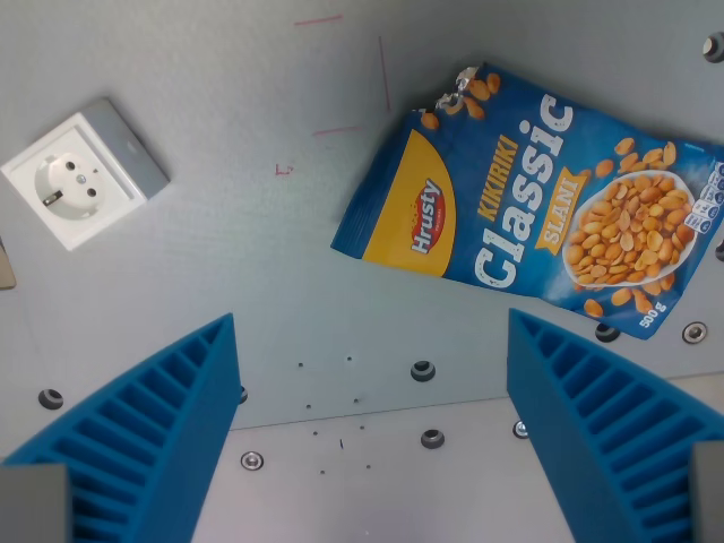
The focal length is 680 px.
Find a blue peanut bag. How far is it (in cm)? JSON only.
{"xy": [532, 198], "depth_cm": 43.3}
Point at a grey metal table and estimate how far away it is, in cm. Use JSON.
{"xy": [226, 260], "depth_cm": 47.7}
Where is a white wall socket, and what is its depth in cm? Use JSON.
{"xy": [82, 172], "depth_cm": 42.2}
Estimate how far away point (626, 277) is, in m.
0.466
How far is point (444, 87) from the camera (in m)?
0.430
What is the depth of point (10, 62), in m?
0.418
